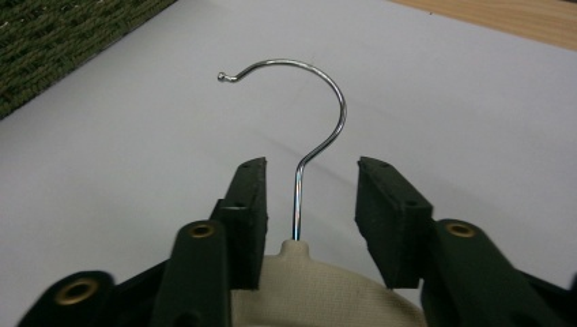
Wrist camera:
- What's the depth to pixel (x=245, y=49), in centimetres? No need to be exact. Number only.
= 24
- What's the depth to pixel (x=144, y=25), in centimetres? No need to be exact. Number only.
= 27
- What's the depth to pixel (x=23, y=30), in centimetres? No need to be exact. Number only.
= 21
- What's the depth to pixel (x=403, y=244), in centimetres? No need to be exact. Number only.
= 7
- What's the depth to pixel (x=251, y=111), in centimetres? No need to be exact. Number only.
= 20
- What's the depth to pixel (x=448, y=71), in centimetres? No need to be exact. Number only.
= 20
